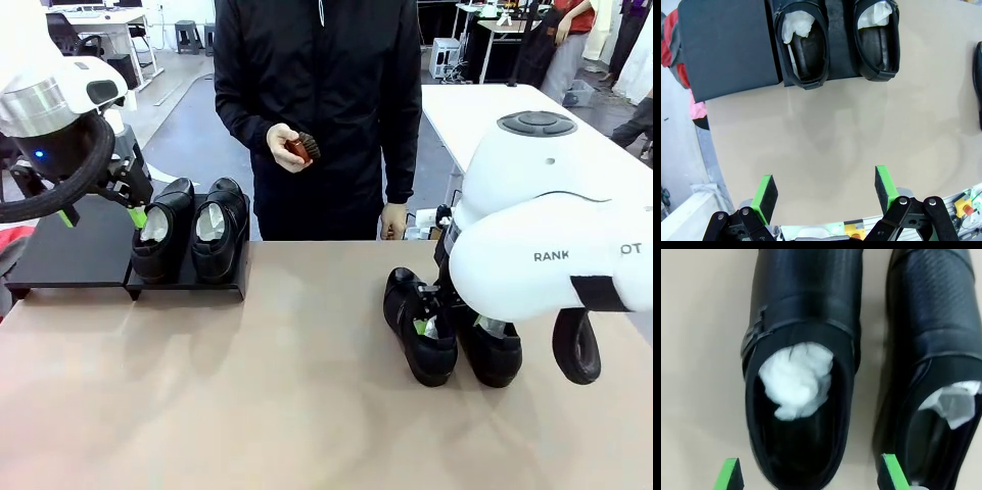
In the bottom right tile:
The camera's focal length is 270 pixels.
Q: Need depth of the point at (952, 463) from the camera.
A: 18.9 centimetres
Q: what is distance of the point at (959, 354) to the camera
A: 15.9 centimetres
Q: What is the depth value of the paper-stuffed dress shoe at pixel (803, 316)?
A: 15.6 centimetres
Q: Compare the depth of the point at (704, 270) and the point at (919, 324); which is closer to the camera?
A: the point at (919, 324)
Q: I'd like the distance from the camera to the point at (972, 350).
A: 16.1 centimetres
